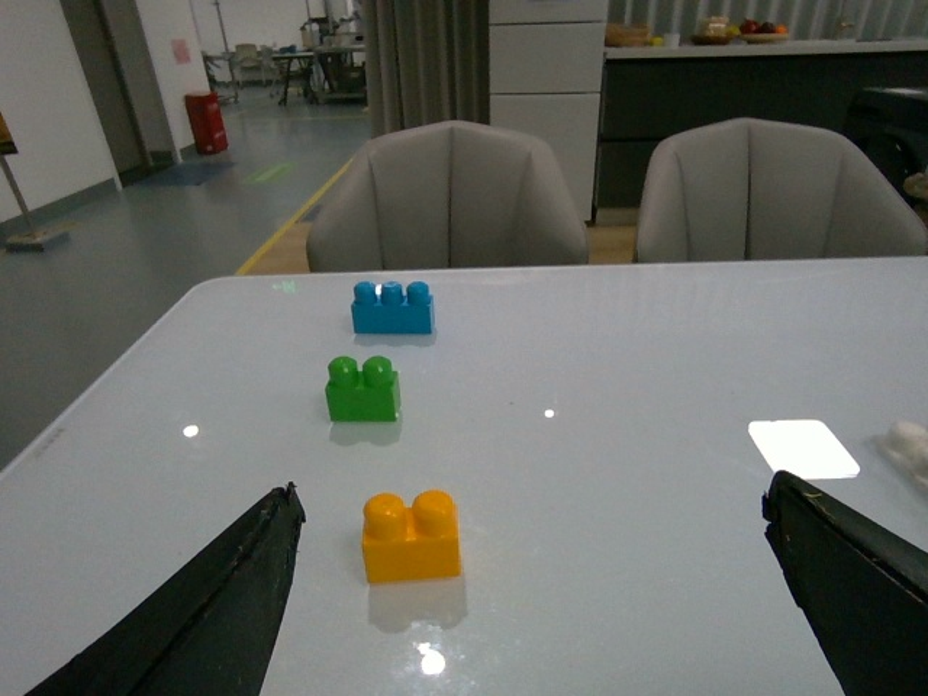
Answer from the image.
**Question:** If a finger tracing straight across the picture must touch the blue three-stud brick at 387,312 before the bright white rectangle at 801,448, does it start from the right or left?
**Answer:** left

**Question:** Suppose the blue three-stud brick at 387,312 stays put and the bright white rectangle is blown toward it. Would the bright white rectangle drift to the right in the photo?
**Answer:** no

